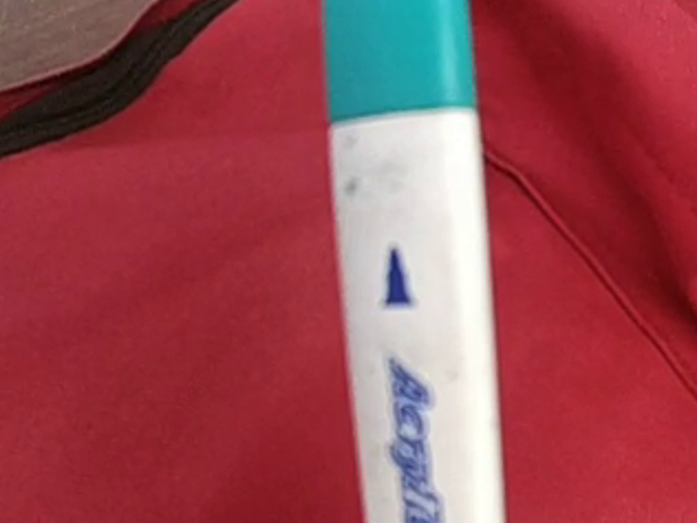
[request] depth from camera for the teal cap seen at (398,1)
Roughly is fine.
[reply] Approximately 6 centimetres
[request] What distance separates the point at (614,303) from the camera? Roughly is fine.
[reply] Approximately 15 centimetres
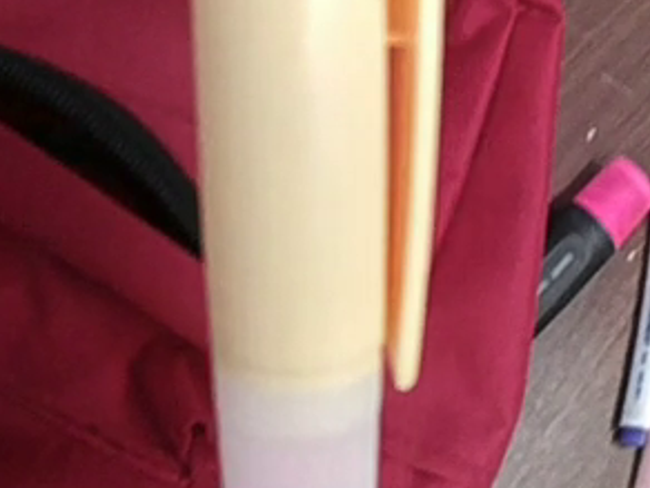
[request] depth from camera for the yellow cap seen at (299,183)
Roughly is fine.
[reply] Approximately 5 centimetres
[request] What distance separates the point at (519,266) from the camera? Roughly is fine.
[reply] Approximately 23 centimetres
